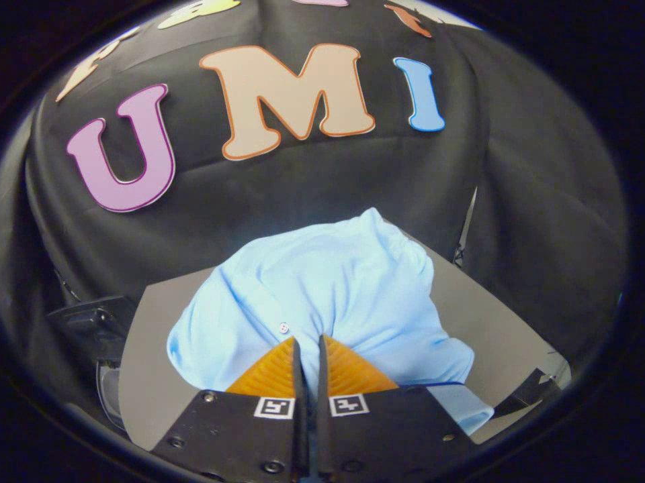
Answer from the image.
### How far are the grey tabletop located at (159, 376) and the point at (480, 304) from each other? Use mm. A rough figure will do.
roughly 308 millimetres

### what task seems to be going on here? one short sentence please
the gripper seems to be handling a piece of light blue cloth.

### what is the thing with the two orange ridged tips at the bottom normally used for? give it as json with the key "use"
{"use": "gripping and picking up objects"}

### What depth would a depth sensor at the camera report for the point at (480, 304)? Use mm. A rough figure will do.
It's about 153 millimetres away.

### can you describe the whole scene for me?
a wide-angle view looks past a black gripper with orange tips at a crumpled light blue cloth lying on a grey surface. behind it is black fabric with big colourful letters on it, including a purple u, a tan m and a blue i.

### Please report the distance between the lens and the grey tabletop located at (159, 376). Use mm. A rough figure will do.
I'd estimate 124 millimetres.

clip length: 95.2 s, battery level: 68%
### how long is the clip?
95.2 s

